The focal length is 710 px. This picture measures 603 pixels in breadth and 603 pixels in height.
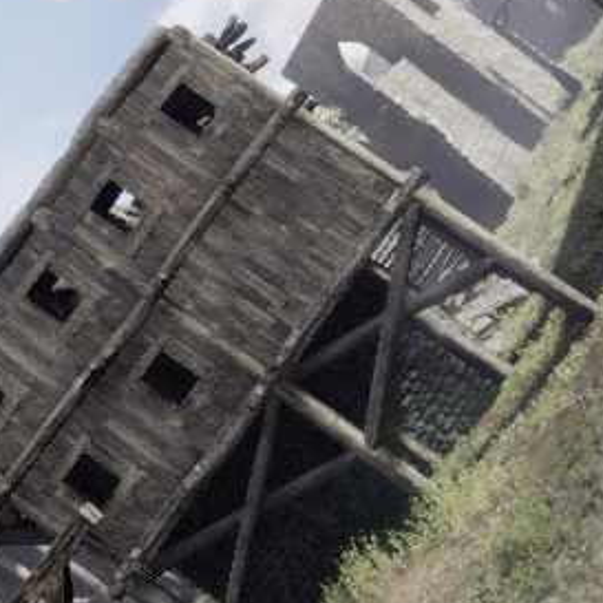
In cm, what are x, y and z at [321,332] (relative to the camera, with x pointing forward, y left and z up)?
(1632, -54, -62)

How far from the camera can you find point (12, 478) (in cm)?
1487

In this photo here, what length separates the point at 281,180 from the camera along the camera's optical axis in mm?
13928

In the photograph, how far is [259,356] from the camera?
46.8 ft

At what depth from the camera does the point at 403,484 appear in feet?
46.4

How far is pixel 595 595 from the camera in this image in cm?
825

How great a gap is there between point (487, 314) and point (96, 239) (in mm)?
10380

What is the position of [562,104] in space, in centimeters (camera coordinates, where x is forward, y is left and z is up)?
(3016, -1194, 902)

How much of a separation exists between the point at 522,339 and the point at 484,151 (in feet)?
42.5

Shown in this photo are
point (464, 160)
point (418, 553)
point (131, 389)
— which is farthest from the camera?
point (464, 160)

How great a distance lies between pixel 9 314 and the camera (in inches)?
584

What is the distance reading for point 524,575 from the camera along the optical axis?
30.2ft

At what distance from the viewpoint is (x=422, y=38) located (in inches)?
1146

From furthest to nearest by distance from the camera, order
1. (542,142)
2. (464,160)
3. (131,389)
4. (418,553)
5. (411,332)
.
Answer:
(542,142) > (464,160) > (411,332) > (131,389) > (418,553)

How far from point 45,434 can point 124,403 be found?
153 centimetres

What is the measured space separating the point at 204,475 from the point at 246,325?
9.71 ft

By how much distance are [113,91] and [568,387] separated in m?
10.3

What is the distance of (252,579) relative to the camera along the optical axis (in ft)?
55.7

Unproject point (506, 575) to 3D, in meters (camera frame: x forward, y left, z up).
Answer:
(10.15, -2.94, -3.79)

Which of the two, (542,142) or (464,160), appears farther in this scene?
(542,142)

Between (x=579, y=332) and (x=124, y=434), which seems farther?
(x=124, y=434)

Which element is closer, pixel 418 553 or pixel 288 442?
pixel 418 553

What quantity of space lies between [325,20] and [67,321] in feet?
69.6
